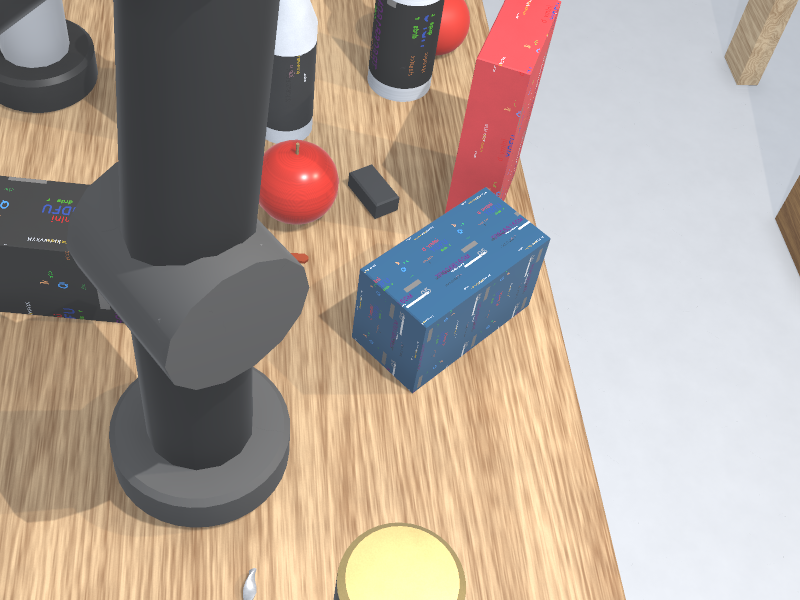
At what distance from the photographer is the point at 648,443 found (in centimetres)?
183.4

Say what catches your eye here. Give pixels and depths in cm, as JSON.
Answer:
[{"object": "box", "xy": [447, 287], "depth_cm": 70.5}]

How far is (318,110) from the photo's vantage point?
36.12 inches

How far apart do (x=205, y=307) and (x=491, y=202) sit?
315 millimetres

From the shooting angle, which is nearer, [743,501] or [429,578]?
[429,578]

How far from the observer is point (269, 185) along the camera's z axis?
2.593 feet

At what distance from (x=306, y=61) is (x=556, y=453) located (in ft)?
1.182

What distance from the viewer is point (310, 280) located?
0.798 meters

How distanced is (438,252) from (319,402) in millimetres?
133

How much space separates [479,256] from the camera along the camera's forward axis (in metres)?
0.725

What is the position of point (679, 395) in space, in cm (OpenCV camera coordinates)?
(50.8, 17.4, 190.5)

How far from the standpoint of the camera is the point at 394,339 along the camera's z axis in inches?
28.45

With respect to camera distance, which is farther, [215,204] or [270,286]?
[270,286]

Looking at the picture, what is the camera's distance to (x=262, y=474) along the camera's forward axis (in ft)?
2.147

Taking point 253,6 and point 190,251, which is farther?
point 190,251

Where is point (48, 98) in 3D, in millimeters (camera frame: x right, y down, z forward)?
(-290, -166, 865)

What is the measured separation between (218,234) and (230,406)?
0.153 metres

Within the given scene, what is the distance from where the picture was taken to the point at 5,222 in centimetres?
70.4
